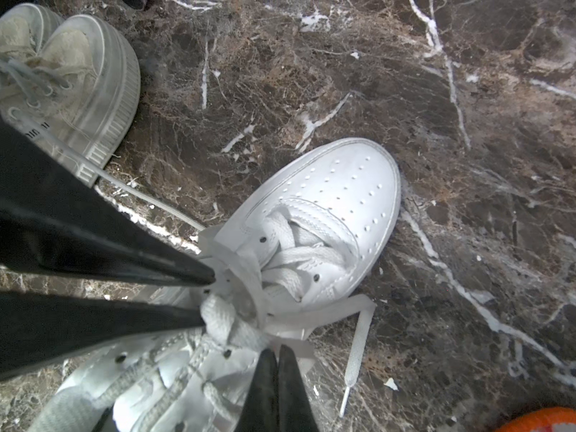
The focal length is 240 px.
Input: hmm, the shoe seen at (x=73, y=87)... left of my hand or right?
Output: left
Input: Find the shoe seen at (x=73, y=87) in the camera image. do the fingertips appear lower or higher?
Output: lower
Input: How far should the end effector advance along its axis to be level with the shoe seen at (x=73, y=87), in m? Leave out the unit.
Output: 0.185
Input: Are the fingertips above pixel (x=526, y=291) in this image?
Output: no
